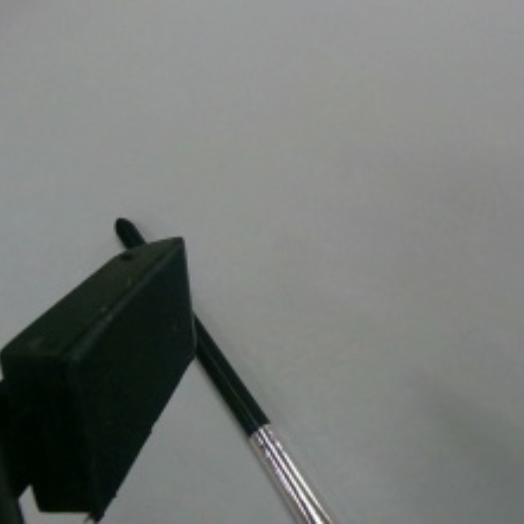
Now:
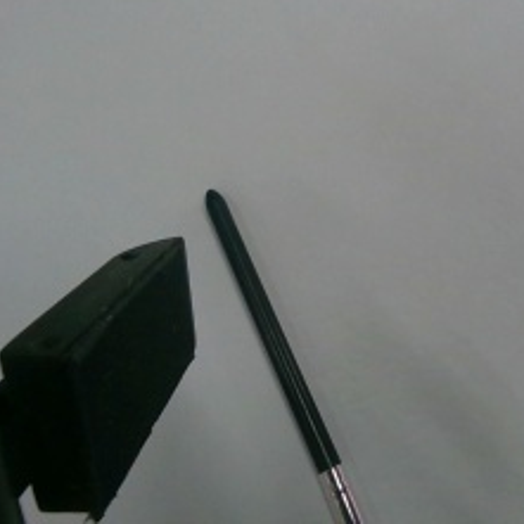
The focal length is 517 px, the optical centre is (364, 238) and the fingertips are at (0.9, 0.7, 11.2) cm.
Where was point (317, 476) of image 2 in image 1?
[247, 441]
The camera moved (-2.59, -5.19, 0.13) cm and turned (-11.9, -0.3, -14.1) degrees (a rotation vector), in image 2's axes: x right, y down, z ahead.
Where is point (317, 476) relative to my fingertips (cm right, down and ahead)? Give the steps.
Same point in image 1: (247, 441)
Lens distortion: small
Without the rotation = (247, 441) rotated by (11.9, 0.3, 14.1) degrees = (225, 294)
Disparity in y = 294 - 476 = -182 px
Pixels from centre = 294 - 238 = 56 px
Depth = (focal length · move down - pixels from centre · move ahead) / disparity = (517 · (-5.19) - 56 · 0.13) / (-182) = (-2683.23 - 7.28) / (-182) = -2690.51 / (-182) = 14.8 cm
Right of the camera = (x - centre x) · depth / focal length = (317 - 364) · 14.8 / 517 = -1.3 cm
Down from the camera = (y - centre y) · depth / focal length = (476 - 238) · 14.8 / 517 = 6.8 cm
Offset = (right, down, depth) - fingertips = (-1.3, 6.8, 14.8) - (0.9, 0.7, 11.2) = (-2.2, 6.1, 3.6) cm
Would the fingertips close on that exact spot? no
